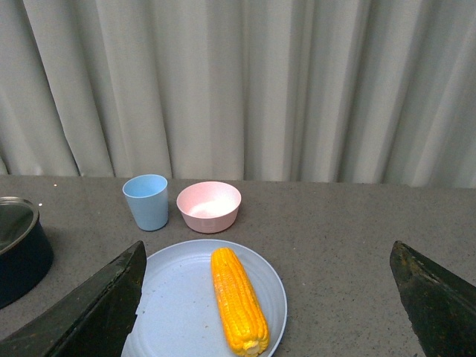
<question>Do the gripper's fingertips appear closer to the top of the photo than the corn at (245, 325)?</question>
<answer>Yes.</answer>
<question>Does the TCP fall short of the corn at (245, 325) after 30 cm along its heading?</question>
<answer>No.</answer>
